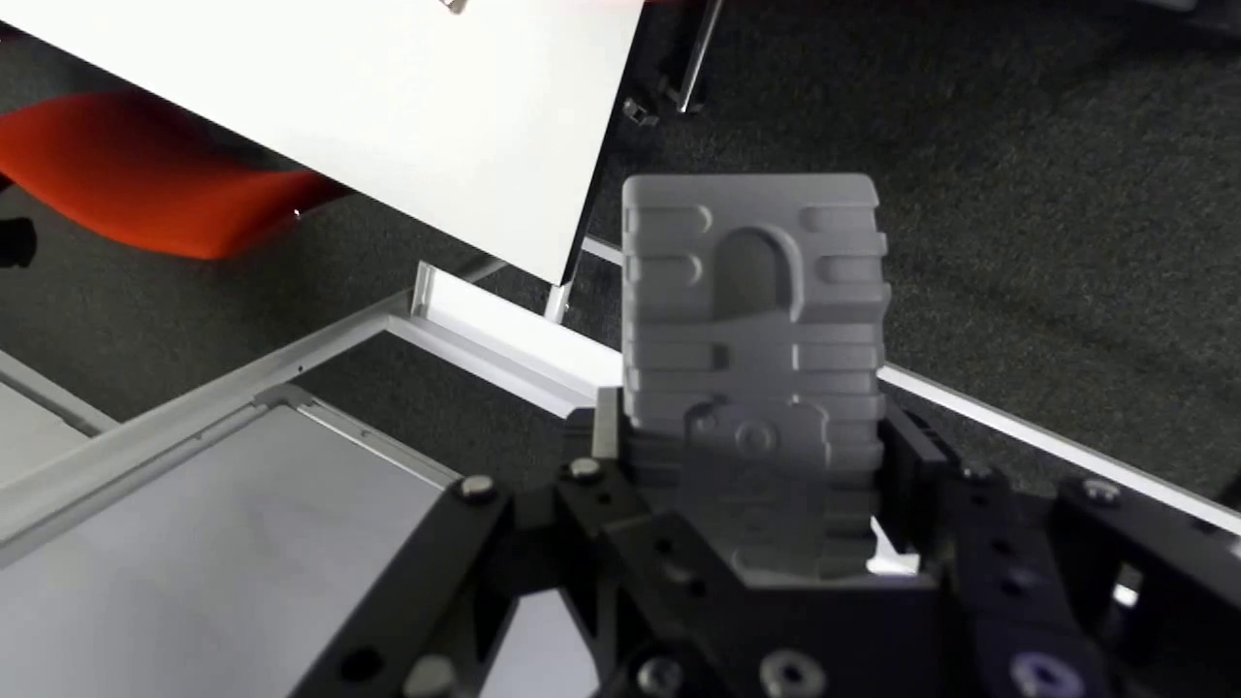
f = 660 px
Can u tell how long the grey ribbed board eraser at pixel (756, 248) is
8.4 cm
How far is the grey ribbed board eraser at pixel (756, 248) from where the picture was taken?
14.0 cm
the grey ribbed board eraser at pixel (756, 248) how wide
5.3 cm
